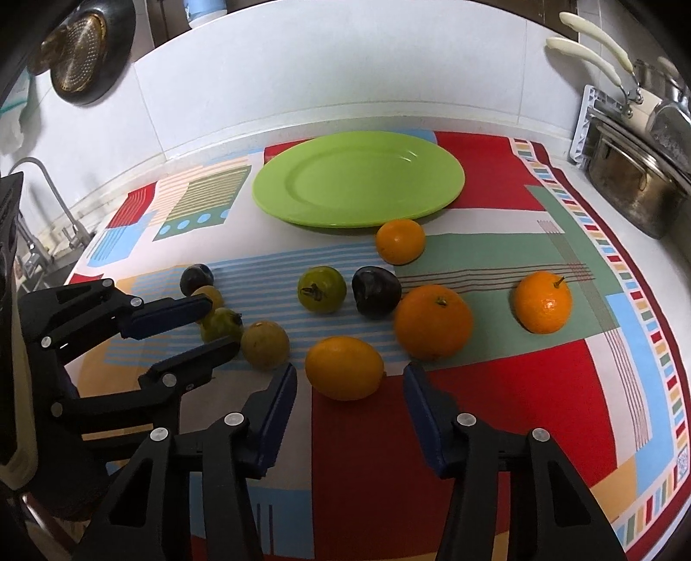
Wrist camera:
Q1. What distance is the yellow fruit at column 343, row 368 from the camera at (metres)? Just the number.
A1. 0.115

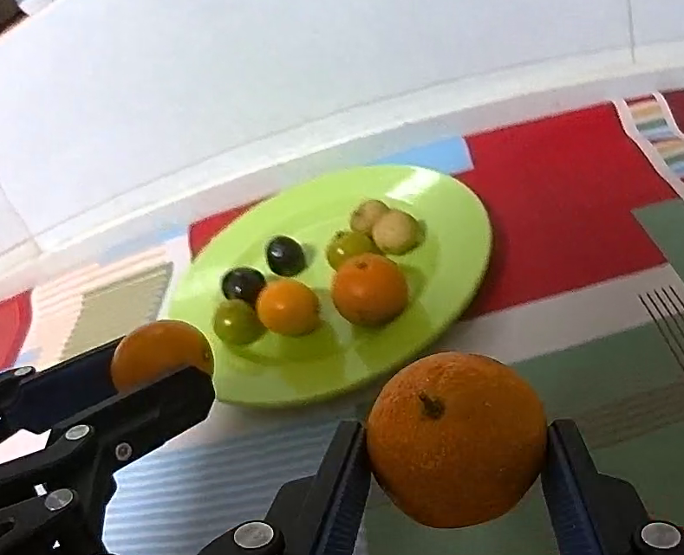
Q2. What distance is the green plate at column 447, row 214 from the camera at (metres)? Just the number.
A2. 0.336

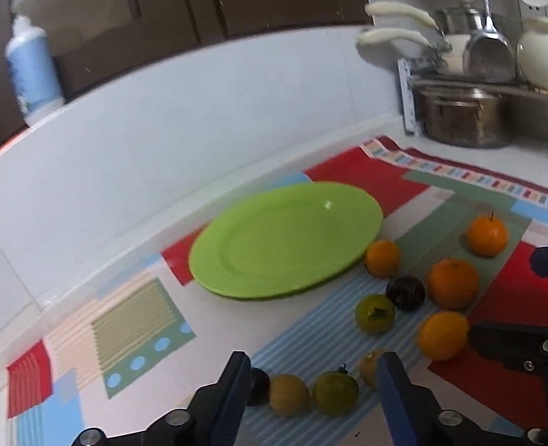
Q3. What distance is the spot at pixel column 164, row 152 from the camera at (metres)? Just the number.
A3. 0.382

